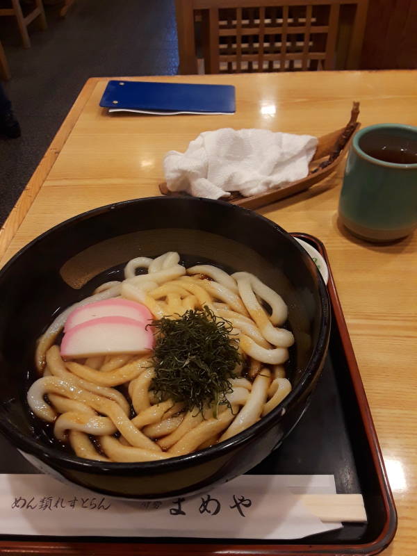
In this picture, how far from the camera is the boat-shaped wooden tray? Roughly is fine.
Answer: The boat-shaped wooden tray sits about 0.58 m away.
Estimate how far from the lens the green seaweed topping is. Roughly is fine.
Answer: It's roughly 0.39 m from the lens.
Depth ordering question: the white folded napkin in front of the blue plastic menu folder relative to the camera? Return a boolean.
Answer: true
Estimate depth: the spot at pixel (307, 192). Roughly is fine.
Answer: Somewhere near 0.58 m.
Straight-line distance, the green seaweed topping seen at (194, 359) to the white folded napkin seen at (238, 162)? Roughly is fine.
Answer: Straight line: 0.25 m.
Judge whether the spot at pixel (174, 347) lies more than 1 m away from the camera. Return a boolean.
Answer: false
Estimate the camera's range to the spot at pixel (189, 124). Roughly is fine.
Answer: It's about 0.67 m away.
